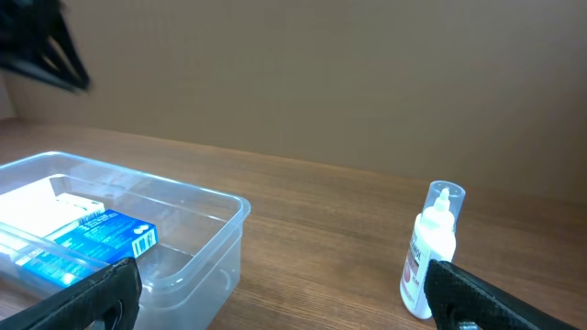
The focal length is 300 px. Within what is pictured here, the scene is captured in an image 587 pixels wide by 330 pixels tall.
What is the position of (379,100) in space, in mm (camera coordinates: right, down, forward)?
(168, -121, 565)

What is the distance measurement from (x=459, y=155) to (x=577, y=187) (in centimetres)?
20.2

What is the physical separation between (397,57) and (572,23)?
247mm

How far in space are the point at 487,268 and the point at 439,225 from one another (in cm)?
17.7

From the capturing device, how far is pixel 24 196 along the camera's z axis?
0.365m

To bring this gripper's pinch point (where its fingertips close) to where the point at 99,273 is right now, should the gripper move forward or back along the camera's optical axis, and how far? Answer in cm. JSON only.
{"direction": "back", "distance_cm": 1.8}

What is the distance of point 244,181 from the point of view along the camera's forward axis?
55.7 centimetres

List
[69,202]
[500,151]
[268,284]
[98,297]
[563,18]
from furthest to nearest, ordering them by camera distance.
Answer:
1. [500,151]
2. [563,18]
3. [69,202]
4. [268,284]
5. [98,297]

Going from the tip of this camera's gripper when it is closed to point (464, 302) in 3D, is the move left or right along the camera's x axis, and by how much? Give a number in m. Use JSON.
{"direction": "right", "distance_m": 0.045}

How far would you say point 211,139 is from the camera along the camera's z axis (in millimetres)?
712

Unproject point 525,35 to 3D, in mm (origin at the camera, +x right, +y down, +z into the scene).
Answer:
(368, -202, 462)

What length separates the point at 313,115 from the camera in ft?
2.018

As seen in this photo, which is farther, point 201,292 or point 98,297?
point 201,292

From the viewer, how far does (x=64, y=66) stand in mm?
291

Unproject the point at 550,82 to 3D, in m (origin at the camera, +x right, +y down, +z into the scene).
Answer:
(0.421, -0.131, 0.477)

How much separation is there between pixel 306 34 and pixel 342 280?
1.420 ft

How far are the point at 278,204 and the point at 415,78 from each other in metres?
0.332

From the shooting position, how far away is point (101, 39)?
69.0 cm

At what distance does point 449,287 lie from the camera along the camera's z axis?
0.272ft

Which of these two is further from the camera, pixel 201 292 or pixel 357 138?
pixel 357 138

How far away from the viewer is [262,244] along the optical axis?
396mm

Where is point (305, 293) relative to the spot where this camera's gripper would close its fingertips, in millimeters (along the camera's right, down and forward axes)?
(17, 107, 229)

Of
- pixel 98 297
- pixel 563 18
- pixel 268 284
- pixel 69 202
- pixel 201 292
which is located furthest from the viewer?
pixel 563 18

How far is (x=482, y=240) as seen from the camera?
1.396 ft

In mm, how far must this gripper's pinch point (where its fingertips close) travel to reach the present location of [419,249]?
228

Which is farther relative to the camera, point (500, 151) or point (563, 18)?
point (500, 151)

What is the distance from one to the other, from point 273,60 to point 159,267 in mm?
426
